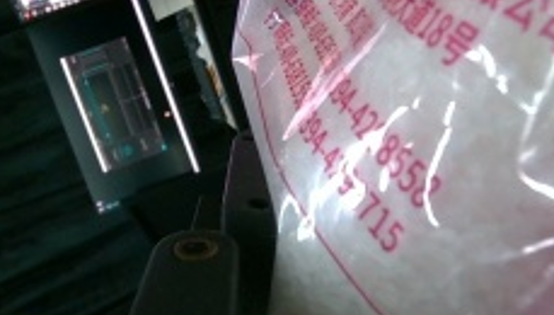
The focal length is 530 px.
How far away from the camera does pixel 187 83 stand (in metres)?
1.705

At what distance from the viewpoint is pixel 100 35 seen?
1.643 m

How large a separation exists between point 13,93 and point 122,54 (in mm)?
700

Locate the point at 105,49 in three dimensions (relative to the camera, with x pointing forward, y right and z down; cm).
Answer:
(165.2, -53.2, -33.4)

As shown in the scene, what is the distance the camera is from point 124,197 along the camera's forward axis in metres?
1.756

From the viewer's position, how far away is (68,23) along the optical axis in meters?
1.635

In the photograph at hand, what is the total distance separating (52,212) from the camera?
7.058 feet

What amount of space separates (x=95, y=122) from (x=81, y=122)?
45 mm

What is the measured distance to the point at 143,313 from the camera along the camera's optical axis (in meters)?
0.064

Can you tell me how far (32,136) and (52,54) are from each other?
0.574 meters

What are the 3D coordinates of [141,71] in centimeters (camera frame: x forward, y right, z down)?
(167.4, -42.6, -27.0)

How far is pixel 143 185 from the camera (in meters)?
1.753

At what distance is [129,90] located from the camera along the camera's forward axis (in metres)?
1.677

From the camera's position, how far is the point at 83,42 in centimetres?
164.7

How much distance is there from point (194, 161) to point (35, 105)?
31.26 inches

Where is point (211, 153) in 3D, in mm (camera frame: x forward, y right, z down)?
(1766, -217, -11)
